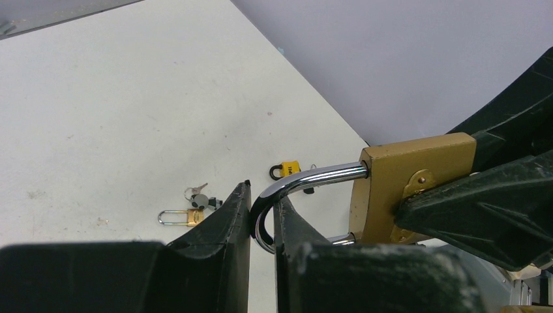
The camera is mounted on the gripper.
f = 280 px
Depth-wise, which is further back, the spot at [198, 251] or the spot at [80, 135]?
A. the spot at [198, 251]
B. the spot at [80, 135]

B

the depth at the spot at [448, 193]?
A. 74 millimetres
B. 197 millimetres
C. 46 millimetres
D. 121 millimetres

D

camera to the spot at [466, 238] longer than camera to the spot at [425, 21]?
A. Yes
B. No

B

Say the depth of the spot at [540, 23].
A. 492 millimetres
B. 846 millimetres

A

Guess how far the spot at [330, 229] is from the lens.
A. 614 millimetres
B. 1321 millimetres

A

